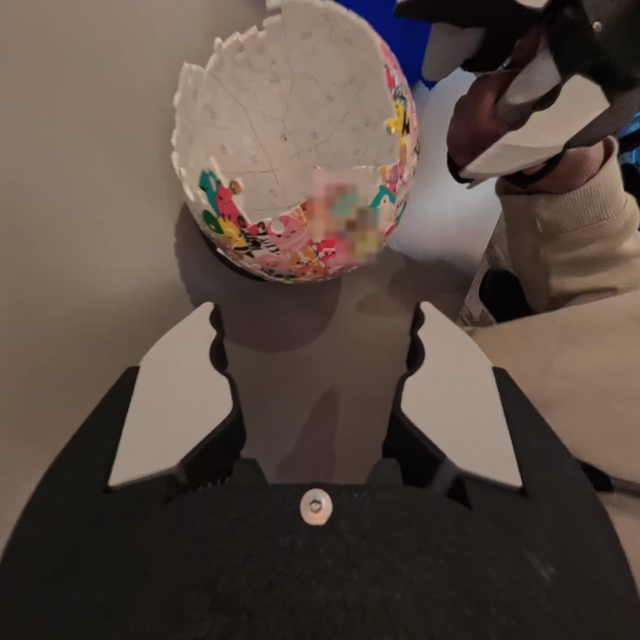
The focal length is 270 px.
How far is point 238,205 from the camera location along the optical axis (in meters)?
0.11

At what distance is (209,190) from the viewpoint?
0.361 feet

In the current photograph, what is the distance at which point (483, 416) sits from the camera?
70mm

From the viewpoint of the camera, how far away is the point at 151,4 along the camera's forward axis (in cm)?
19.7

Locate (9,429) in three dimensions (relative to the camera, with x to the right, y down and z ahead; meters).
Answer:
(-0.147, 0.052, 0.127)

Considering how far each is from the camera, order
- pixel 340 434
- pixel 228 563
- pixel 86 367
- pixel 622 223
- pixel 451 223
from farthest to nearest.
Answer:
pixel 451 223
pixel 622 223
pixel 340 434
pixel 86 367
pixel 228 563

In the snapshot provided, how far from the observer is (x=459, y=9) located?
0.503 feet

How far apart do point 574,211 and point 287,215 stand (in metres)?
0.29

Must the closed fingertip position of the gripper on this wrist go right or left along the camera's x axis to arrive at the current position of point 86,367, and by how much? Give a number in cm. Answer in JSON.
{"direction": "left", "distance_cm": 12.5}

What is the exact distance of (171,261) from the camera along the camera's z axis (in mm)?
176

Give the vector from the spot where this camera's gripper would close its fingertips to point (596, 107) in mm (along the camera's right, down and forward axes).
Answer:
(153, -107, 4)

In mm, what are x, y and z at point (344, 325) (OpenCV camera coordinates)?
(22, 5, 239)

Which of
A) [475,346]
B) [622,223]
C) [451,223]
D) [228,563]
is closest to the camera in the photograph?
[228,563]

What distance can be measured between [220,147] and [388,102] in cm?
6.7

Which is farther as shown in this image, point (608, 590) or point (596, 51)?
point (596, 51)

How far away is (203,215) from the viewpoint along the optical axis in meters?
0.12

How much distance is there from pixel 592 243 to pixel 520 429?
0.31 meters

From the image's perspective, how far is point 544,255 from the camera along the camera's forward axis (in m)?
0.29

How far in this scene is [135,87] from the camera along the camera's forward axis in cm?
18.2

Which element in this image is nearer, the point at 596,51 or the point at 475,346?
the point at 475,346

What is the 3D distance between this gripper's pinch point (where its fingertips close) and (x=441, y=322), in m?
0.06

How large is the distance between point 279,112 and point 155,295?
0.13m

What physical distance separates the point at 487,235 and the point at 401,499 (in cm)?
45.1

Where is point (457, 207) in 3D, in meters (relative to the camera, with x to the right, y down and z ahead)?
(0.189, -0.156, 0.370)

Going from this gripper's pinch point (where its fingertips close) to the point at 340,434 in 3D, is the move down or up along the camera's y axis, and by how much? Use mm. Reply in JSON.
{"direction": "down", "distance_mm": 104}

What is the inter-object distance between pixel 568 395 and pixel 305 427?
0.21 meters

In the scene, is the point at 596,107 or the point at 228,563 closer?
the point at 228,563
